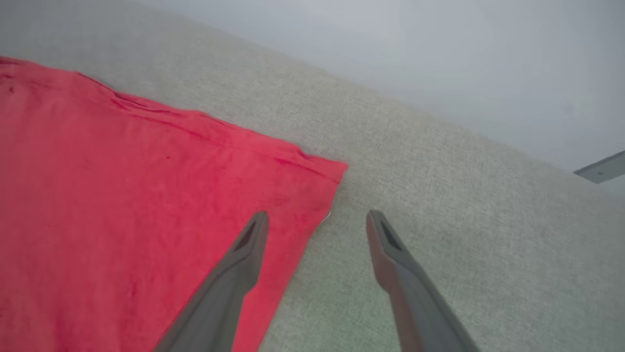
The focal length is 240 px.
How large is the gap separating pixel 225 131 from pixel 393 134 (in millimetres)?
154

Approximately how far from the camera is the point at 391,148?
8.71 inches

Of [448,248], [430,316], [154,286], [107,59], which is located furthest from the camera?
[107,59]

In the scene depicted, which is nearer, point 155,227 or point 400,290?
point 400,290

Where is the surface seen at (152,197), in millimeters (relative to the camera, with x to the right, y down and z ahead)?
(-122, 17, 183)

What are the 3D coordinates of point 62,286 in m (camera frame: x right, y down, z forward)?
(-0.157, 0.070, 0.144)

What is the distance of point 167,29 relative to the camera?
28.7 cm

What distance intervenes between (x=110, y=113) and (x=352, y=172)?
0.224 meters

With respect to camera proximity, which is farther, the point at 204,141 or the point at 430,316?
the point at 204,141

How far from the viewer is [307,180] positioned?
0.651ft

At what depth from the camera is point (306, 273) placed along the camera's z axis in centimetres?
17.7

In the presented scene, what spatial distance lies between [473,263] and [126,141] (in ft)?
0.983

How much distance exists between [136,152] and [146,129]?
0.023m

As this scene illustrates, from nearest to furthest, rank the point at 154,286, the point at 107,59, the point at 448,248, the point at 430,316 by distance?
the point at 430,316 < the point at 154,286 < the point at 448,248 < the point at 107,59

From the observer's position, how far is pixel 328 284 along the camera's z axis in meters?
0.175

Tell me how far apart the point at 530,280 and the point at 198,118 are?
0.998 feet

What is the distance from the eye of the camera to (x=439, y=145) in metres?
0.226

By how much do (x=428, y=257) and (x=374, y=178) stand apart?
0.242ft

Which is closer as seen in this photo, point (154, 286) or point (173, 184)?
point (154, 286)

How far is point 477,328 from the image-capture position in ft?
0.549

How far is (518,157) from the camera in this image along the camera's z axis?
227mm

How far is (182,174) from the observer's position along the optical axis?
7.60 inches

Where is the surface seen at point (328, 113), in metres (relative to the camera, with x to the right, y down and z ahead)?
(0.016, -0.061, 0.235)
